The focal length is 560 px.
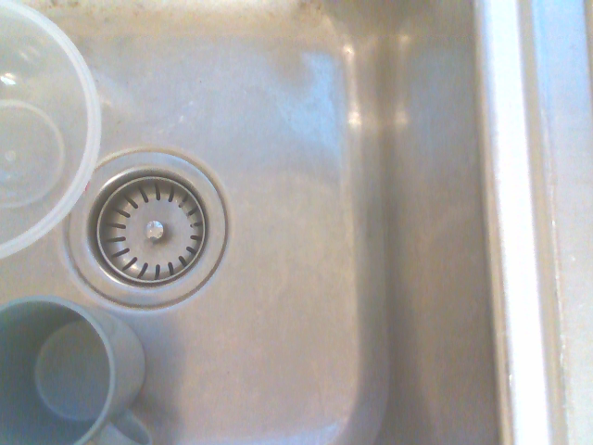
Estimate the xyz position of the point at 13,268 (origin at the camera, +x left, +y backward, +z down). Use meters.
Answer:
(0.173, -0.345, 0.031)

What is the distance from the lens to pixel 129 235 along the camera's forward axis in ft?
1.141

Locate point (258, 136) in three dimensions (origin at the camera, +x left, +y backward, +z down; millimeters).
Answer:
(25, -354, -51)

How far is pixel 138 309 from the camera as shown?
34.3 centimetres

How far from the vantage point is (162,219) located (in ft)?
1.143

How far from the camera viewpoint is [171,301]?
0.344 metres

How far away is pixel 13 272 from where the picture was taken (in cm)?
34.5

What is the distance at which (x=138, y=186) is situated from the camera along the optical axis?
0.350 metres

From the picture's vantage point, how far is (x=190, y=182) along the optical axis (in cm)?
34.9

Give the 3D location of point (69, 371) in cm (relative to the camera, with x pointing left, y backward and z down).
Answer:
(13.4, -33.4, 9.0)

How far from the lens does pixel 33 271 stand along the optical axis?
345 mm

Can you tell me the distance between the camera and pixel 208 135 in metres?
0.353
